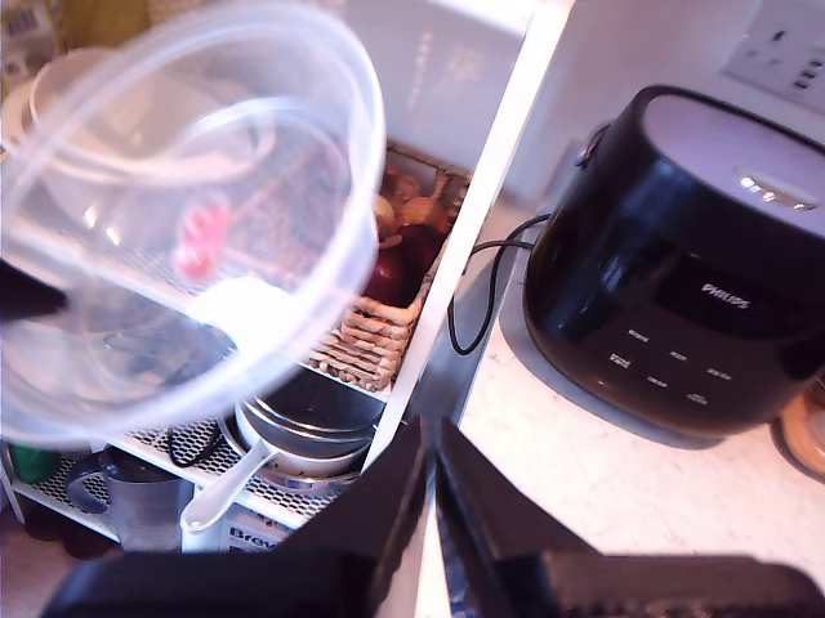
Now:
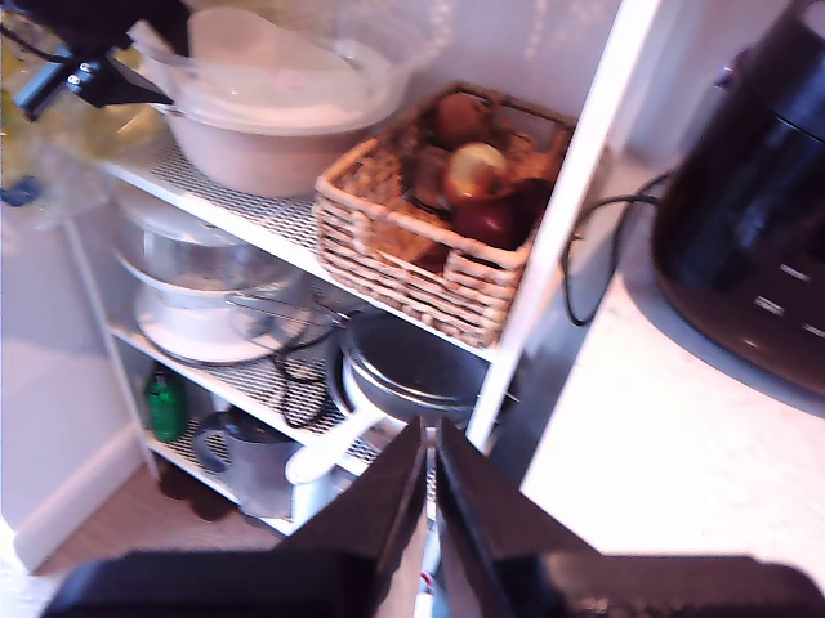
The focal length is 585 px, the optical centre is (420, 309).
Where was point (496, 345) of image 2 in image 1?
[390, 388]
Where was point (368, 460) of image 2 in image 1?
[263, 494]
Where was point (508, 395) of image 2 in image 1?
[399, 422]
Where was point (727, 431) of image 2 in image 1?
[589, 465]
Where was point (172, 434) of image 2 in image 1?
[40, 475]
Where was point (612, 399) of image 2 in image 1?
[496, 444]
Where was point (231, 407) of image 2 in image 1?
[109, 447]
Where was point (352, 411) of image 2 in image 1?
[247, 449]
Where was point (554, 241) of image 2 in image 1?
[442, 300]
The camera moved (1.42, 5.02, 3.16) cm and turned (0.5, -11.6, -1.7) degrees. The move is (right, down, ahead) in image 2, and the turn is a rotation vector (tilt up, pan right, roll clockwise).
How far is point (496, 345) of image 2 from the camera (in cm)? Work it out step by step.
In image 1: (390, 388)
Lens distortion: small
Without the rotation = (390, 388) rotated by (-0.5, 11.6, 1.7) degrees = (507, 395)
Shift in y = 395 - 345 = 50 px
Pixels from centre = 395 - 309 = 86 px
Depth = (focal length · move down - pixels from centre · move ahead) / shift = (585 · 5.02 - 86 · 3.16) / 50 = (2936.7 - 271.76) / 50 = 2664.94 / 50 = 53.3 cm
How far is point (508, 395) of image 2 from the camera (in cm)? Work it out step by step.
In image 1: (399, 422)
Lens distortion: small
Without the rotation = (399, 422) rotated by (-0.5, 11.6, 1.7) degrees = (515, 430)
Shift in y = 430 - 395 = 35 px
Pixels from centre = 430 - 309 = 121 px
Depth = (focal length · move down - pixels from centre · move ahead) / shift = (585 · 5.02 - 121 · 3.16) / 35 = (2936.7 - 382.36) / 35 = 2554.34 / 35 = 73.0 cm
